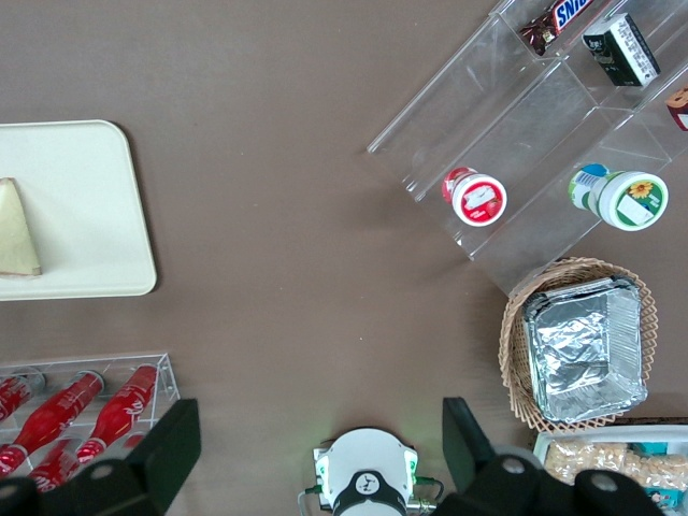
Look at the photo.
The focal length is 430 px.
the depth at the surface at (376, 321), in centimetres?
Approximately 68.6 cm.

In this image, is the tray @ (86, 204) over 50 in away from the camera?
no

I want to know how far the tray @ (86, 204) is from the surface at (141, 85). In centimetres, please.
About 19.2 cm, straight-line.

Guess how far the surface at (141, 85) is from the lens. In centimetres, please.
Close to 56.6 cm.

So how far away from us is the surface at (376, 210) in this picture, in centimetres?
The camera is 62.2 cm from the surface at (376, 210).

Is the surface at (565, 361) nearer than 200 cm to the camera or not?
yes

